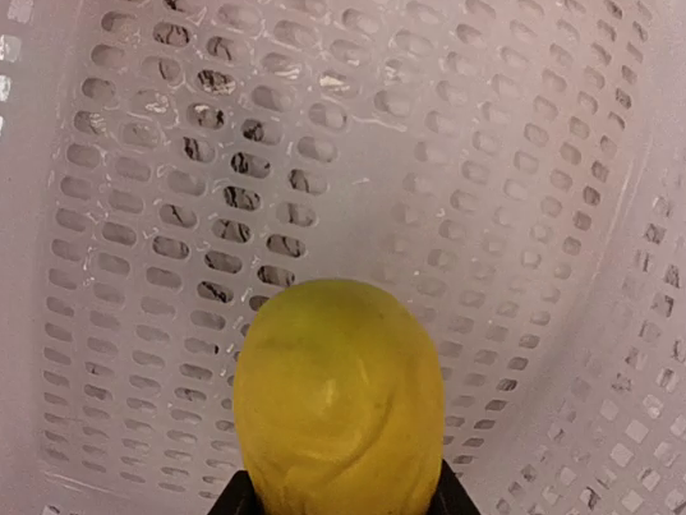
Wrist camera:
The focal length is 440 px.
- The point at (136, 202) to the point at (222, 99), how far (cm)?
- 3.9 centimetres
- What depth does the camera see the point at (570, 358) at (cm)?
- 15.6 centimetres
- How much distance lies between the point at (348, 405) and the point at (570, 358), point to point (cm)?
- 12.7 centimetres
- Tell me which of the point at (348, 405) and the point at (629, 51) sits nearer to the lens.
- The point at (348, 405)
